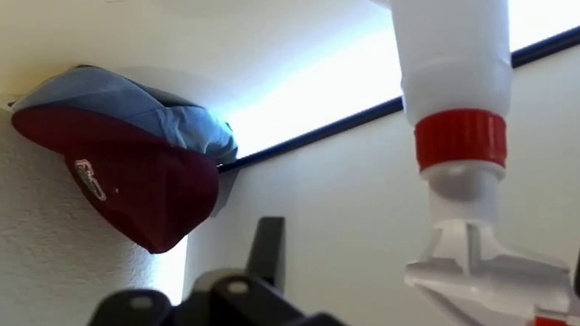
Going straight from the nozzle located at <488, 284> to the spot at <305, 30> covers 0.43 m.
The spot at <124, 46> and the spot at <197, 33> sit about 0.09 m from each other.
From where the picture was taken, the spot at <124, 46> is about 0.61 m away.
From the spot at <492, 263> to the spot at <120, 148> it is 0.57 m.
For the spot at <210, 182> versus the spot at <492, 263>, closer to the camera is the spot at <492, 263>.
The nozzle located at <488, 284> sits 0.18 m from the camera.
